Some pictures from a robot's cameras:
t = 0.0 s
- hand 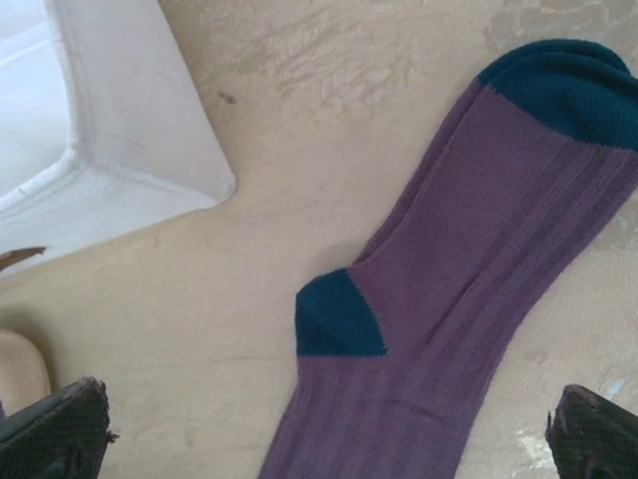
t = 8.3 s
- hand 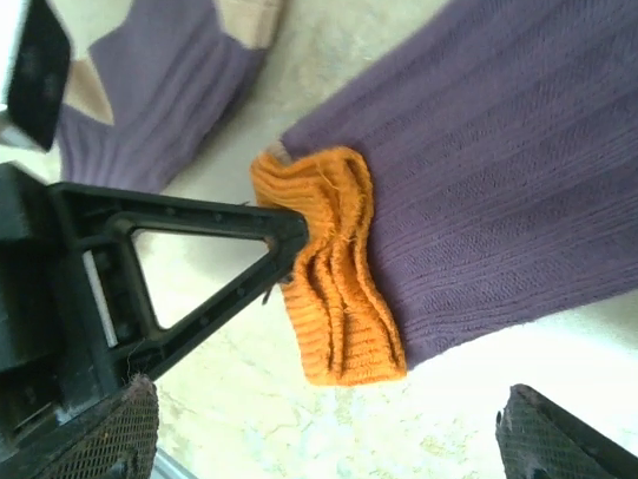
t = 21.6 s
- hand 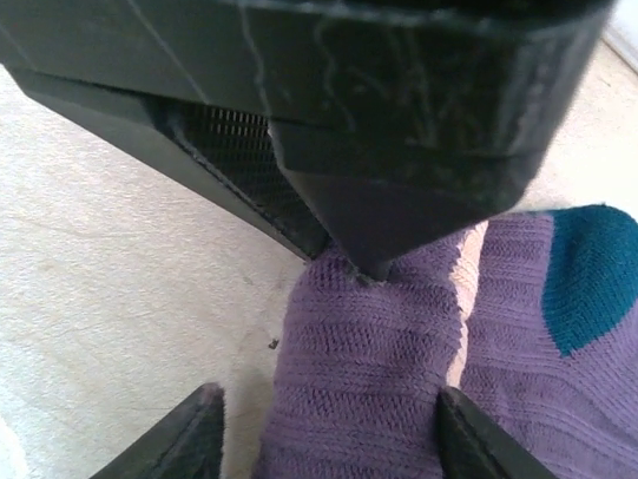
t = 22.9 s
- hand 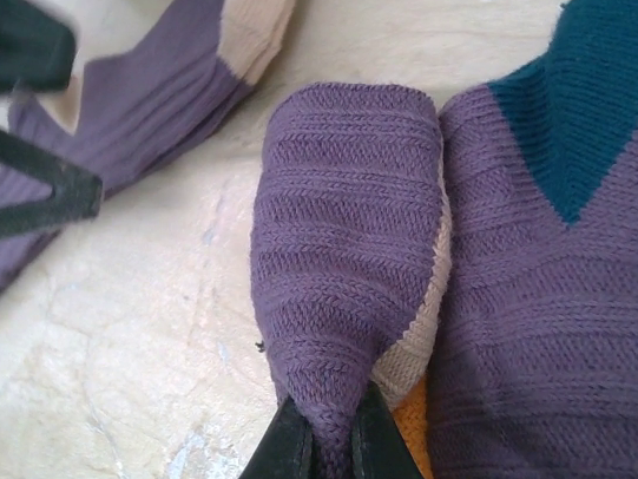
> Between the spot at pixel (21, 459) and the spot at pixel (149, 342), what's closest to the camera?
The spot at pixel (149, 342)
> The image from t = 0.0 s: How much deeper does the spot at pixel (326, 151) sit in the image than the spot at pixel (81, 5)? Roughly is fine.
About 3 in
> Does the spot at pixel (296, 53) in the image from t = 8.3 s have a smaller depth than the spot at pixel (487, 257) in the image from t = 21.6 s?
No
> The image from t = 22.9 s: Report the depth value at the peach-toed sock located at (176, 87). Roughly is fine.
About 8 in
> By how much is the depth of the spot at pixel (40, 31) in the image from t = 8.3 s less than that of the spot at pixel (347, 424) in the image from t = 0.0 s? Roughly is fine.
3 in
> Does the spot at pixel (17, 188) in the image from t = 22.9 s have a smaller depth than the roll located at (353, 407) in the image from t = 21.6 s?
No
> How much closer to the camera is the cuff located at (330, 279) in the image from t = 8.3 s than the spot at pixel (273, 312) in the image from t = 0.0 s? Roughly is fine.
3 in
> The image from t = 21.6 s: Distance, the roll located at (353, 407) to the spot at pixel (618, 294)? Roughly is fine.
About 3 in
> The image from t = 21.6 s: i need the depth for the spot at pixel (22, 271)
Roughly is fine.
About 4 in
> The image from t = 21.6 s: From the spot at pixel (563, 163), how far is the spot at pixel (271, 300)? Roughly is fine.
About 5 in
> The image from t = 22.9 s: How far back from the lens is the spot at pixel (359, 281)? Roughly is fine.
About 3 in
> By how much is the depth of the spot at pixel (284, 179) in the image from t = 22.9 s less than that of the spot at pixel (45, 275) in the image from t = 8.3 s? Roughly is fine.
1 in
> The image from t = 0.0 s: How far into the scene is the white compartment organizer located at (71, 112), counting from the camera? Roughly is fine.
About 6 in
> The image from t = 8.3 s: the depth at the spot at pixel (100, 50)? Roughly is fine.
About 10 in
